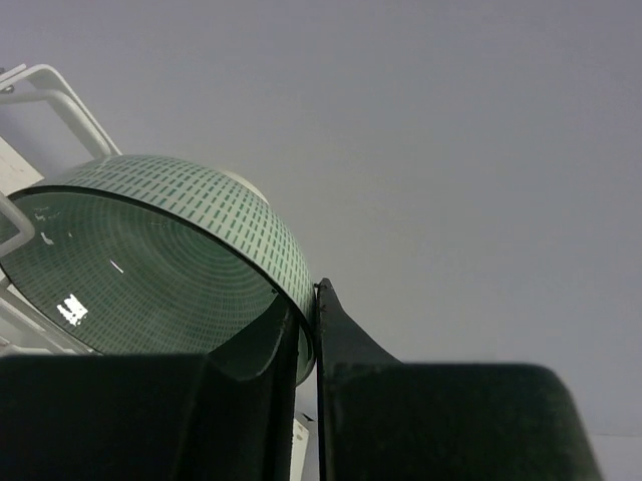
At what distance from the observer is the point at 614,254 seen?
1.145 feet

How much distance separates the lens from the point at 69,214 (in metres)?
0.139

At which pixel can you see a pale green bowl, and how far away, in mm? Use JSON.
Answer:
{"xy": [150, 271], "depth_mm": 177}

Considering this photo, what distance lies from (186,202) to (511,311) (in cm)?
42.6

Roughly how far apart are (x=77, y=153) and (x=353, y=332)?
1.245ft

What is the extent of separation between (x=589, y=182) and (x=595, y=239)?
0.229 ft

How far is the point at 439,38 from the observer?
0.236 meters

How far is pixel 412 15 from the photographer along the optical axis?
22.9 cm

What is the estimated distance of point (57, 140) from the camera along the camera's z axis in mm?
355

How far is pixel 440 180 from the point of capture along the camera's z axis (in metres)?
0.317

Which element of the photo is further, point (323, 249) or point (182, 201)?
point (323, 249)

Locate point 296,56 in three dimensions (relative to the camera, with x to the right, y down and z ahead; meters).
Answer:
(-0.021, -0.124, 0.258)

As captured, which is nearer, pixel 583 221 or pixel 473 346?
pixel 583 221

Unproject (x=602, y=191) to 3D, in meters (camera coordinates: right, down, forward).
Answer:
(0.215, -0.040, 0.302)

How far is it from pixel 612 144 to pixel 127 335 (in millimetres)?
325

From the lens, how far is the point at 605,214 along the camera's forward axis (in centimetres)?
31.8

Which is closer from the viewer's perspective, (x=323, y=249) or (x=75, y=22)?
(x=75, y=22)

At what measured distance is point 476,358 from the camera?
0.536 m
